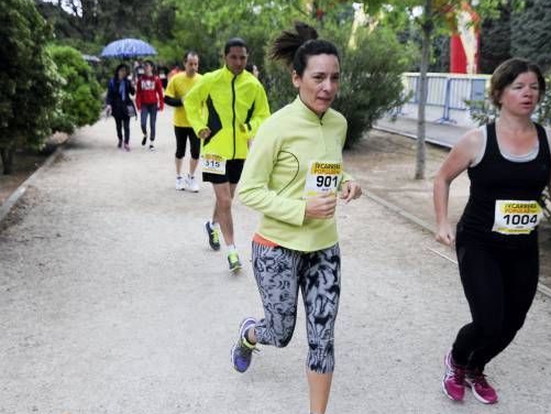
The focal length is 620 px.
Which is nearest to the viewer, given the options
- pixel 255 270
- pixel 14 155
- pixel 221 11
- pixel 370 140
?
pixel 255 270

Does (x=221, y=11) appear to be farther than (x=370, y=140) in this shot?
Yes

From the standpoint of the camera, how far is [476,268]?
3.24 m

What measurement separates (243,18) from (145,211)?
51.7 feet

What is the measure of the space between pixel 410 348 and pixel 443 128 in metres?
15.9

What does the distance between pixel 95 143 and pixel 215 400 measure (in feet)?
41.2

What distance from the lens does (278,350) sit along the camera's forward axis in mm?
4181

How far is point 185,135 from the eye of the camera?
926cm

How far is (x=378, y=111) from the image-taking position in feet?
45.0

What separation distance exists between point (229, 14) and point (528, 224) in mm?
20608

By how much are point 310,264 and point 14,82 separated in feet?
15.0

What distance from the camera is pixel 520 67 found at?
3.21 meters

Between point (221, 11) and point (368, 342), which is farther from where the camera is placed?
point (221, 11)

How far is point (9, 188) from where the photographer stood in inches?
397

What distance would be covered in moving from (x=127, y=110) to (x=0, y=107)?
25.9ft

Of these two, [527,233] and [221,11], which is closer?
[527,233]

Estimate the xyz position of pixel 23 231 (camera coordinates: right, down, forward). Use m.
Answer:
(-2.87, 0.28, 7.06)

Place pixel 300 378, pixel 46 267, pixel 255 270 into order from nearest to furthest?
pixel 255 270
pixel 300 378
pixel 46 267

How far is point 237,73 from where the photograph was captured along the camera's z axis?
5.45 m

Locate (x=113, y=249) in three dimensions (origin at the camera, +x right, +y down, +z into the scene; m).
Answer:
(-1.69, 0.44, 6.48)

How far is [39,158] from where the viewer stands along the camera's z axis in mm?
13154

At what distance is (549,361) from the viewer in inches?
161

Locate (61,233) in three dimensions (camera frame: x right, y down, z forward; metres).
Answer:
(-2.43, 0.31, 7.03)
